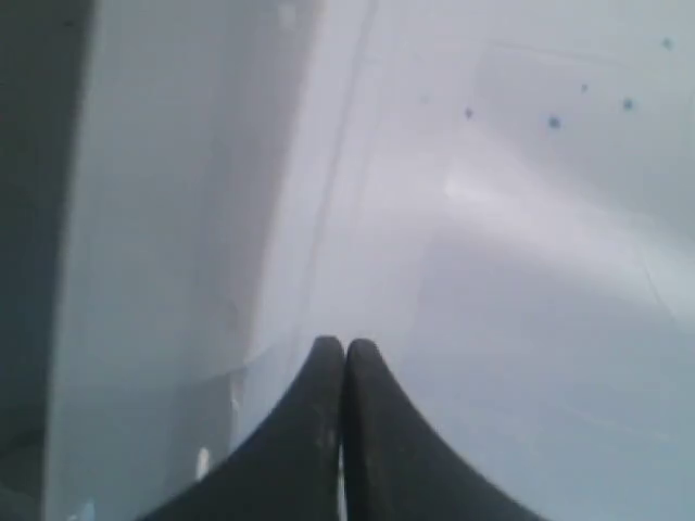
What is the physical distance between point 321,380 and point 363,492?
0.025m

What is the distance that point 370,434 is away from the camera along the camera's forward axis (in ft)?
0.263

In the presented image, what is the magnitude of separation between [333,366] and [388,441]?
0.026 metres

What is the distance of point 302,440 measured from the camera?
7.6 cm

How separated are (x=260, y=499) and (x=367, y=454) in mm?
20

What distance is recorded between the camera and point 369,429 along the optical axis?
0.268 feet

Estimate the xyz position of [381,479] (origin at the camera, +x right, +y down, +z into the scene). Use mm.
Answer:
(4, 30, 68)

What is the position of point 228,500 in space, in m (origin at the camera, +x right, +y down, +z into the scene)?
(-0.013, 0.029, 0.060)

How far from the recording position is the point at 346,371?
0.333 ft

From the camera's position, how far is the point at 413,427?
0.082 metres

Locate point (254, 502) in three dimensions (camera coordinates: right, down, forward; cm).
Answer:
(-1.0, 2.9, 6.0)

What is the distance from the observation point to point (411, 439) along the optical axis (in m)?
0.078

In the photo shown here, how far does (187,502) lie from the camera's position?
60mm

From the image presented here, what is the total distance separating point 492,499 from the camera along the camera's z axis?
0.063 meters

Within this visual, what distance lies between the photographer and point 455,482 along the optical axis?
67mm
